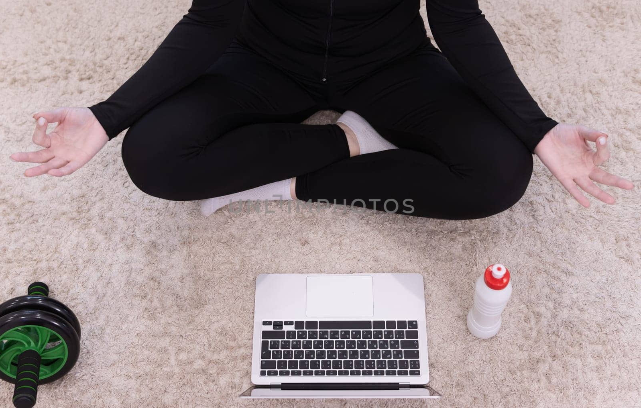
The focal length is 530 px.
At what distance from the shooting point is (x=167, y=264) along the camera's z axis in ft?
3.82

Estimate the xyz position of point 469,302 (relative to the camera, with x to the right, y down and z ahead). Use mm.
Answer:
(308, 203, 1105)

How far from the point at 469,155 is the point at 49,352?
882 mm

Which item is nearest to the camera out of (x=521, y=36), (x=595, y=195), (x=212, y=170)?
(x=595, y=195)

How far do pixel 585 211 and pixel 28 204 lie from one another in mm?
1253

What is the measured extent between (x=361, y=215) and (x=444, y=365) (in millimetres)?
362

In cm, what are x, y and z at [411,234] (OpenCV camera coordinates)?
(20, 7, 117)

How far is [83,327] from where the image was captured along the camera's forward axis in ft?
3.63

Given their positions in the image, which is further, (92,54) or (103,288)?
(92,54)

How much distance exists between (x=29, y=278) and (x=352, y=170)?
733 mm

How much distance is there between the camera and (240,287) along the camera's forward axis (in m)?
1.13

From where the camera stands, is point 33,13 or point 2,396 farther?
point 33,13

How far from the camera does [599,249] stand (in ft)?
3.74

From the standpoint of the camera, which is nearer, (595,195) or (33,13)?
(595,195)

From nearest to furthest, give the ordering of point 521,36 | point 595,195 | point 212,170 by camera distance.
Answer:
point 595,195, point 212,170, point 521,36

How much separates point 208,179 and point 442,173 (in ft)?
1.50

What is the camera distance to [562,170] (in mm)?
916

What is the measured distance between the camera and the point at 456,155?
1031mm

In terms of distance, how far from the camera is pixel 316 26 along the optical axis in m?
1.04

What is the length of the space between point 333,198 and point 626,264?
633 mm

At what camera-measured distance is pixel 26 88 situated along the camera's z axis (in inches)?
53.2

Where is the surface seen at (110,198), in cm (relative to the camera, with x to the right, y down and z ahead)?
(-48, -1, 123)

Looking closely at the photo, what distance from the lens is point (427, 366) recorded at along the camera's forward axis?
3.35ft
